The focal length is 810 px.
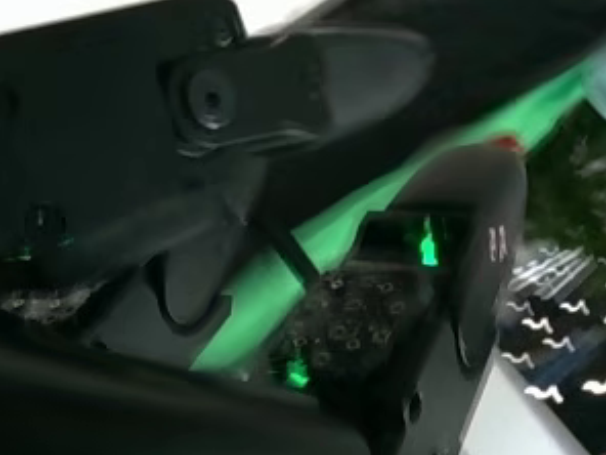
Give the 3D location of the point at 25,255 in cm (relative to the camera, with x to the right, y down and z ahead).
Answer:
(-2.7, 0.3, 8.2)

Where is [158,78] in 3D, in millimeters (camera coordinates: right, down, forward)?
(-15, -16, 87)

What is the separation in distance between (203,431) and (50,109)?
0.04 metres

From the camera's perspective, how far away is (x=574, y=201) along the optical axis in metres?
3.95

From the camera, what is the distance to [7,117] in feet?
0.26

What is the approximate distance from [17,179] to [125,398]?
0.96 inches

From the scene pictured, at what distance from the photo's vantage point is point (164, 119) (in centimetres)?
8.7

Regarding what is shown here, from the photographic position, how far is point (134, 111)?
0.281 feet

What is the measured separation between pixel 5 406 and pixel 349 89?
0.192 ft

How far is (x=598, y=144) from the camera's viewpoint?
394.7 cm

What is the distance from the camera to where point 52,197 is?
0.267 feet

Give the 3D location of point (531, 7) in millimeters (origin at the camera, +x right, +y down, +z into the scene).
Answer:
(275, -266, 948)

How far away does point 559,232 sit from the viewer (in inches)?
156.38

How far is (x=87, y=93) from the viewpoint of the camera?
83mm

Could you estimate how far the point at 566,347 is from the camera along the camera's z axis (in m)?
4.86
